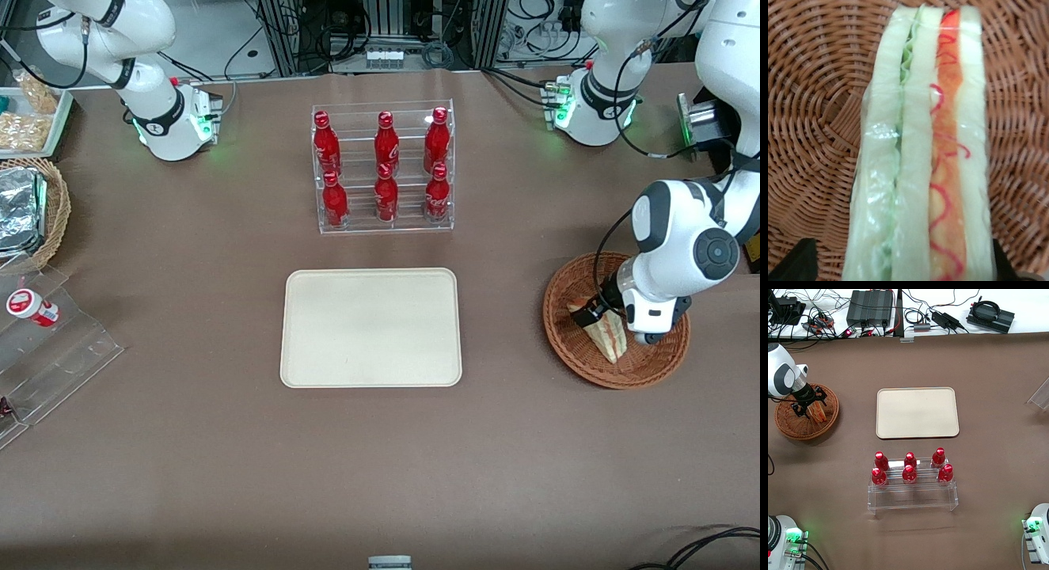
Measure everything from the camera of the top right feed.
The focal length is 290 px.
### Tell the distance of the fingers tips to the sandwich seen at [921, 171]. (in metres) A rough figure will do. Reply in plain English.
approx 0.07 m

